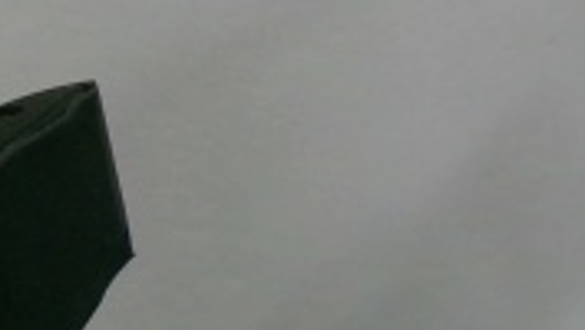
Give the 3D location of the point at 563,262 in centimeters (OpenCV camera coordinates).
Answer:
(6.4, 2.3, 16.0)

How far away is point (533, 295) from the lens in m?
0.16

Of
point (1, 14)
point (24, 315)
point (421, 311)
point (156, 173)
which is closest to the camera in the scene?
point (24, 315)

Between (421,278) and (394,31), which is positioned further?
(394,31)

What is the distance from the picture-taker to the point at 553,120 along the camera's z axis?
0.18 m

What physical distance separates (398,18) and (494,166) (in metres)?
0.05

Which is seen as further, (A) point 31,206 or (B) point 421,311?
(B) point 421,311

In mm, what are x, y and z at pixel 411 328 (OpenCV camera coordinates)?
(27, 36, 156)

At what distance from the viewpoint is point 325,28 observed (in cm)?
19.5

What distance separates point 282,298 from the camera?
0.16 metres

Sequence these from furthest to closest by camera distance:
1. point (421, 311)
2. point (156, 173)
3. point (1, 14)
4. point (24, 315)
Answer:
1. point (1, 14)
2. point (156, 173)
3. point (421, 311)
4. point (24, 315)

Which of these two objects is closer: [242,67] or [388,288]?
[388,288]

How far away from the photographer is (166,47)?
0.640ft

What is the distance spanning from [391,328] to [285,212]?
37 mm

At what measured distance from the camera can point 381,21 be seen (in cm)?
19.5

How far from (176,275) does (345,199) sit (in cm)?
4.2

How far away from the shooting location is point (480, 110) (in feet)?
0.59

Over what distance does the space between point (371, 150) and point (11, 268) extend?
0.11 meters

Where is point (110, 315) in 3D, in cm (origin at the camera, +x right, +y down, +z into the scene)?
(-3.8, 3.3, 16.3)

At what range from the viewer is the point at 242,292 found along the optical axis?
163 millimetres

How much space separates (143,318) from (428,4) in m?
0.11

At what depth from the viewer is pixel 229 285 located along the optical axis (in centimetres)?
16.4
